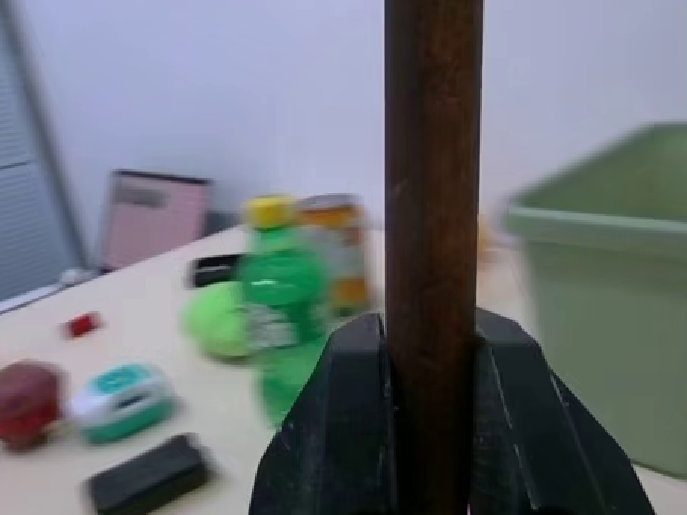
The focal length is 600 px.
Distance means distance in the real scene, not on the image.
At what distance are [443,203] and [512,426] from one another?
2.8 centimetres

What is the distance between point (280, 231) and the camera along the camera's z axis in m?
0.415

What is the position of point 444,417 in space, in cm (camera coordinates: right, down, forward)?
(1.3, 2.1, 7.9)

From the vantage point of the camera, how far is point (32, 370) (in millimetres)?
484

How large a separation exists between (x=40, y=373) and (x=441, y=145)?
1.611ft

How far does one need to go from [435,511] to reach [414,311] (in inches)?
1.11

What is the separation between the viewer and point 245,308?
41.8 centimetres

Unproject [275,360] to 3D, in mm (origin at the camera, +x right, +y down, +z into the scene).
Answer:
(-48, 72, 422)

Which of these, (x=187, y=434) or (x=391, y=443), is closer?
(x=391, y=443)

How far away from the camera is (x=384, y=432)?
0.065 meters

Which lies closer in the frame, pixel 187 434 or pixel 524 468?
pixel 524 468

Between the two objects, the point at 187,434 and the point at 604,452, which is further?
the point at 187,434

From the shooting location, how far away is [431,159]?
7.5cm

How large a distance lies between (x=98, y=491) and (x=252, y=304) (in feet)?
0.499

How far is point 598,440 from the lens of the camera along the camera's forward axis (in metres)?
0.064

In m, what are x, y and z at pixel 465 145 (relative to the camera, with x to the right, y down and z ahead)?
(0.015, -0.014, 0.075)

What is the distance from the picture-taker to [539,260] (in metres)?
0.351

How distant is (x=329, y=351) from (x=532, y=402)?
26 millimetres

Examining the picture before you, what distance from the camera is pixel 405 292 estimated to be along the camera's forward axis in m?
0.078

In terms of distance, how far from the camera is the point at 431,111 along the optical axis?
74mm

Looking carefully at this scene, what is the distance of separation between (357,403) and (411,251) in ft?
0.068
